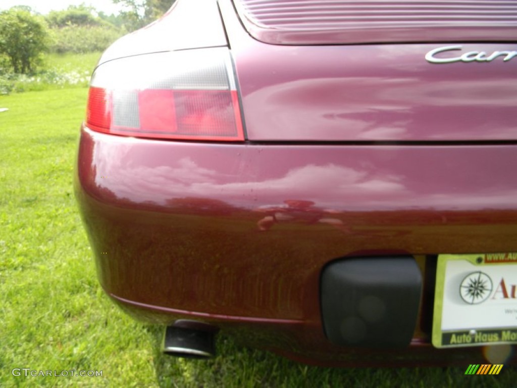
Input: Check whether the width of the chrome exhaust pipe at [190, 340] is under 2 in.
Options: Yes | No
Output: No
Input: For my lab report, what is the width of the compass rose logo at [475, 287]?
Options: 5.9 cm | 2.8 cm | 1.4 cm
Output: 5.9 cm
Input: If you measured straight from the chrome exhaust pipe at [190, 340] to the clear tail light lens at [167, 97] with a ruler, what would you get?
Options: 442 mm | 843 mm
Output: 442 mm
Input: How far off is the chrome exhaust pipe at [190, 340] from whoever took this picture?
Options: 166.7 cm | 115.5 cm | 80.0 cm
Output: 115.5 cm
